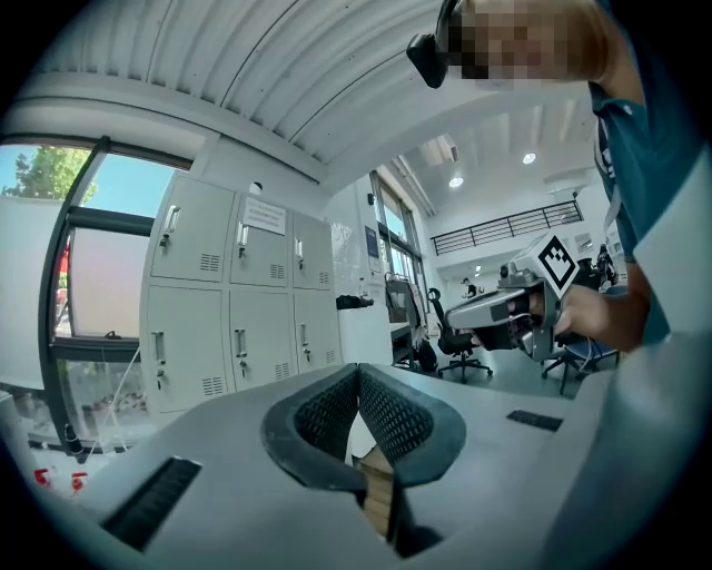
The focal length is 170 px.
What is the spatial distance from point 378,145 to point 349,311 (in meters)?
1.534

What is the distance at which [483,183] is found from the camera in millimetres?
4824

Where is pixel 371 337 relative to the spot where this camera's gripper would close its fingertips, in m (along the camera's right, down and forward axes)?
(0.095, 0.337, 1.054)

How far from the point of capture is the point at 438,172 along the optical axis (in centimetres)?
476.6

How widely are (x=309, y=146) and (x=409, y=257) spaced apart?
12.951ft

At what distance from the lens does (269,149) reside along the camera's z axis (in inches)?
48.22

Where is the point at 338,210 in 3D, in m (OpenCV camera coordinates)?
(-0.226, -0.920, 2.021)

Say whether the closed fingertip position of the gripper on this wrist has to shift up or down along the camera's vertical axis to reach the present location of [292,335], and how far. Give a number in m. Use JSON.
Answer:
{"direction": "down", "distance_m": 0.195}

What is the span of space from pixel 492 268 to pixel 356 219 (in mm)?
5661

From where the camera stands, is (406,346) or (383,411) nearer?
(383,411)

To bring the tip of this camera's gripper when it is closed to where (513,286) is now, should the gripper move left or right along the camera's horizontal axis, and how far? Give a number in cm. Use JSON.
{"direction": "right", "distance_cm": 20.7}

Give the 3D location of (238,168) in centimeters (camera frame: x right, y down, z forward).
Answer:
(-98.0, -95.6, 106.2)

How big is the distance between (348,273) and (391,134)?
1351mm

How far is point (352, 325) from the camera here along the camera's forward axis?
1.031 metres

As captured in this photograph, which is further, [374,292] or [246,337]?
[374,292]

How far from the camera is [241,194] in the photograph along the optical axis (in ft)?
2.146

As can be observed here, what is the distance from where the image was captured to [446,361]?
2.296 metres

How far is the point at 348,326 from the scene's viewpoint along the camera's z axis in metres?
1.033

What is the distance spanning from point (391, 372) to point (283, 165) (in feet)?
6.547

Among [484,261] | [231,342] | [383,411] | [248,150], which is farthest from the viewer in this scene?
[484,261]

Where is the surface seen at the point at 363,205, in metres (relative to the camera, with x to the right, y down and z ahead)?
(0.106, -1.254, 2.545)

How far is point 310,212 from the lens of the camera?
164.3cm

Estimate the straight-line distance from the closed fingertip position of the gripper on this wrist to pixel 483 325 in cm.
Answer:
16.2

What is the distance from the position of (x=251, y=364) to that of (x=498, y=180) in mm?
7875

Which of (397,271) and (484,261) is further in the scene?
(484,261)

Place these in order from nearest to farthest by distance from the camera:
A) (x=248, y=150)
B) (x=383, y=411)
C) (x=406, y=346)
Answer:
(x=383, y=411)
(x=248, y=150)
(x=406, y=346)

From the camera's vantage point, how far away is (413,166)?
451.0 centimetres
